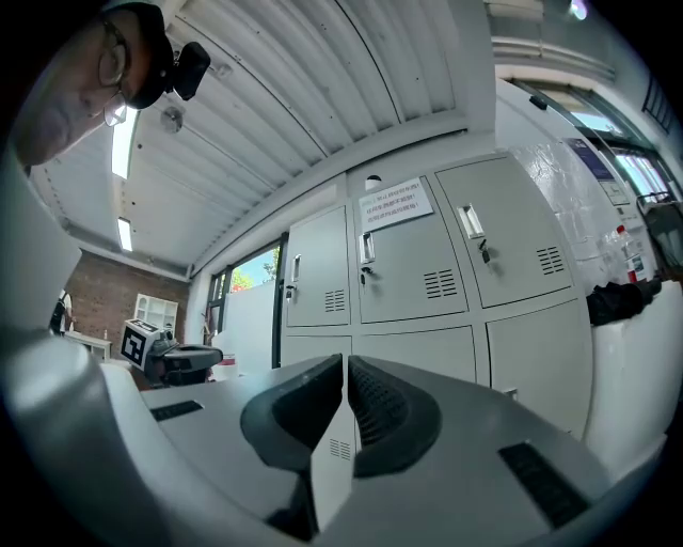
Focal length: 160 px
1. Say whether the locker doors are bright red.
No, the locker doors are light grey.
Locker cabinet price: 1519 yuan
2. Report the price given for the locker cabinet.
The locker cabinet's price is 1519 yuan.
3. Let me know the depth of pixel (260, 299).
1965mm.
4. distance camera pixel (423, 368)
316mm.
5. At what distance from the camera does the lockers at pixel (411, 267) appear?
399mm.
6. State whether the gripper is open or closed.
The gripper is closed, or very nearly so.
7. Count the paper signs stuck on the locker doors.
One paper sign
